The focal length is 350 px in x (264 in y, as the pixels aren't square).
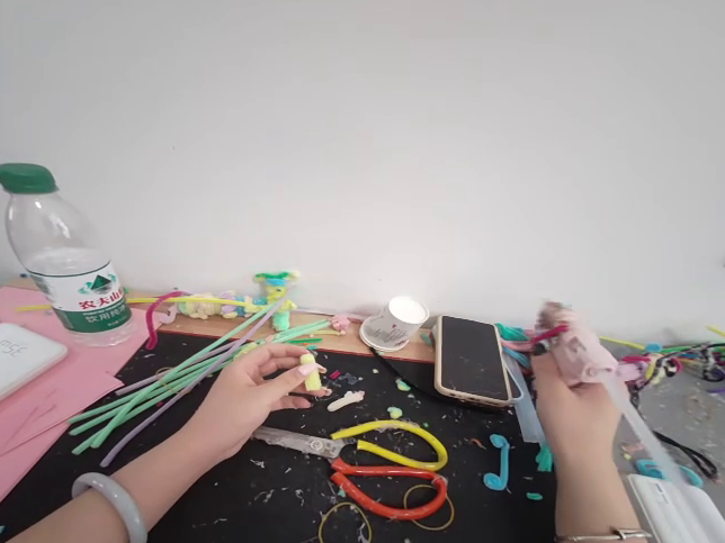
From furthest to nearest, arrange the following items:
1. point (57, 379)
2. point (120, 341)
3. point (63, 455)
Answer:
point (120, 341) > point (57, 379) > point (63, 455)

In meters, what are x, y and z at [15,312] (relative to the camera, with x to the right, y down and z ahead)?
(-0.392, 0.061, 0.372)

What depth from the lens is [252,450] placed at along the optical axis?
0.893 feet

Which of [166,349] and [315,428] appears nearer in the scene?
[315,428]

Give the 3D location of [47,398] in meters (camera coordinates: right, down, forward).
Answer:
(-0.287, 0.152, 0.282)

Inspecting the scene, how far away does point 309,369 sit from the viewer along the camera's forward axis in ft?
0.956

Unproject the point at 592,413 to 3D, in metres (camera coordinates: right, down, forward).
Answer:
(0.181, 0.148, 0.270)

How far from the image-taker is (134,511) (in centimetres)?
17.3

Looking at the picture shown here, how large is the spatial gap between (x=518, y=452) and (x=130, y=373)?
1.319 feet

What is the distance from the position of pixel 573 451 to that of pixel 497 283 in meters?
0.391

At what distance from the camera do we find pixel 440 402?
0.372 m

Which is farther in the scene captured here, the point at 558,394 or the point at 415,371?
the point at 415,371

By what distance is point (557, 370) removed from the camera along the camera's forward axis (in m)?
0.298

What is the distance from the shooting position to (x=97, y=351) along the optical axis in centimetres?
34.4

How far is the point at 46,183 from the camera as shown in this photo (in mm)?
261

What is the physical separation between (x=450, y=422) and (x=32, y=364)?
1.349 feet

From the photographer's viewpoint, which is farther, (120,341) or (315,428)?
(120,341)

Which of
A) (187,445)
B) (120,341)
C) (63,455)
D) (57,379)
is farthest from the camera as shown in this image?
(120,341)

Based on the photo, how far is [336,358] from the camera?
40.6cm

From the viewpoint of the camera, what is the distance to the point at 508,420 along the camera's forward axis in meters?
0.365

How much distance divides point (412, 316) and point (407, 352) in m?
0.080

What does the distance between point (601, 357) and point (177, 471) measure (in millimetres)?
321

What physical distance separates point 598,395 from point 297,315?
0.345 m
